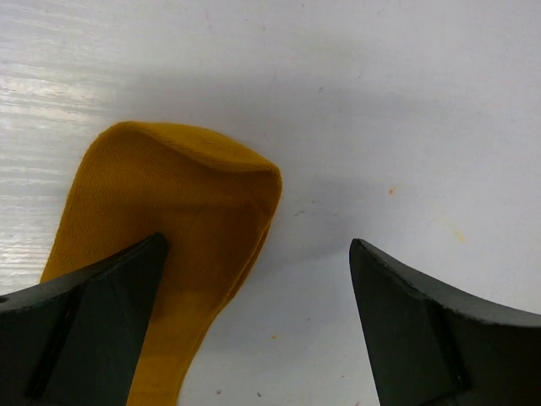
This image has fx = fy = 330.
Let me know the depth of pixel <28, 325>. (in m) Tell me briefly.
Close to 0.067 m.
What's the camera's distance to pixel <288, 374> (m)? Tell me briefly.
Close to 0.200 m.
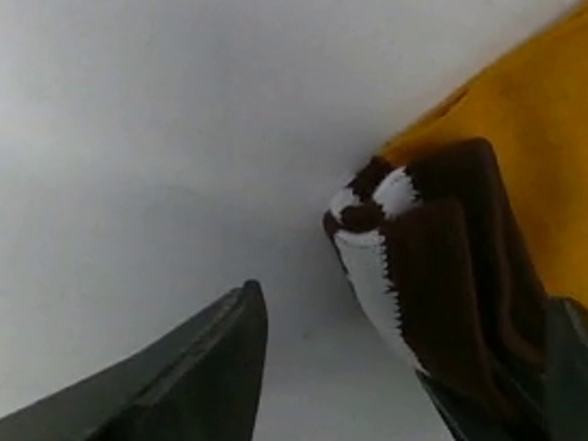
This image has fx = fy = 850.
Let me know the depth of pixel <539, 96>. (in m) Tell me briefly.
Close to 0.181 m.
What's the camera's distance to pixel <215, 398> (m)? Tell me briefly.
Close to 0.122 m.
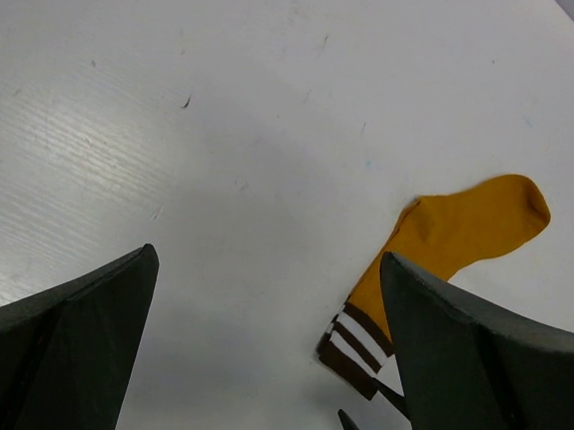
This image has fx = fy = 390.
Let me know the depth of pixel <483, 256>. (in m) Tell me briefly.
Close to 0.432 m.
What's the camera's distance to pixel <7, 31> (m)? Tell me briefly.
Close to 0.255 m.
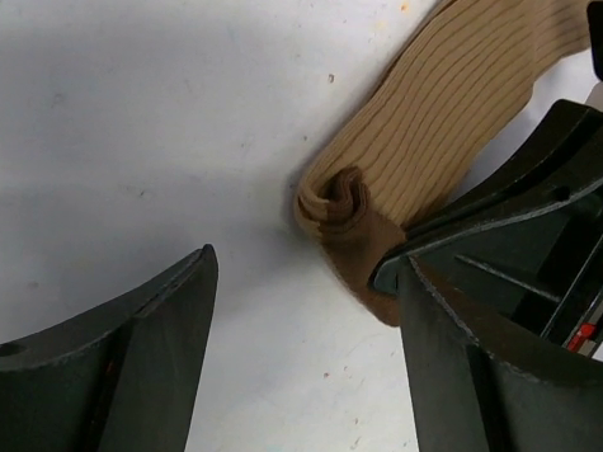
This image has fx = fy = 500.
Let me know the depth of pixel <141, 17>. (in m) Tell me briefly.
Close to 0.128 m.
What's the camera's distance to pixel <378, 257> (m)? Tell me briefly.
Close to 0.189 m.
